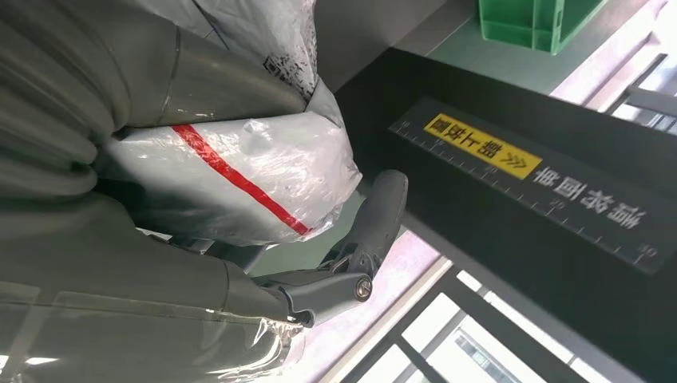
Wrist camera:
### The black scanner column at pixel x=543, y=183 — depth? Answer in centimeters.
It's roughly 23.4 cm from the lens.

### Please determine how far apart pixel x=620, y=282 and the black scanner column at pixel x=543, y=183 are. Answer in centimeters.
I'd say 7.6 cm.

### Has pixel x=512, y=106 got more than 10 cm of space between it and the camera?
Yes.

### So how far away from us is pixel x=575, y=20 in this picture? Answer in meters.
Looks like 0.482 m.

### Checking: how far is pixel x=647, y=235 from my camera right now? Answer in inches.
Around 7.6 in.

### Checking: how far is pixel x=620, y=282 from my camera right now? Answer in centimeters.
Looks like 18.3 cm.

